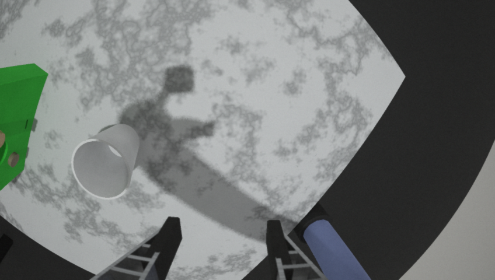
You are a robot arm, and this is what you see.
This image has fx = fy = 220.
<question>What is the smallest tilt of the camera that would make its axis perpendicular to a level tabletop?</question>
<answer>24 deg</answer>
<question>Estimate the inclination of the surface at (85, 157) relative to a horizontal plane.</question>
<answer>83 deg</answer>
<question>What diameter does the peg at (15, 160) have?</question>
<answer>0.03 m</answer>
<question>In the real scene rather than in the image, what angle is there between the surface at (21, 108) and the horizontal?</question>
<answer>90 deg</answer>
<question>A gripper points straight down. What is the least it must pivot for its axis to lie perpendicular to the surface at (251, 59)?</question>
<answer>0 deg</answer>
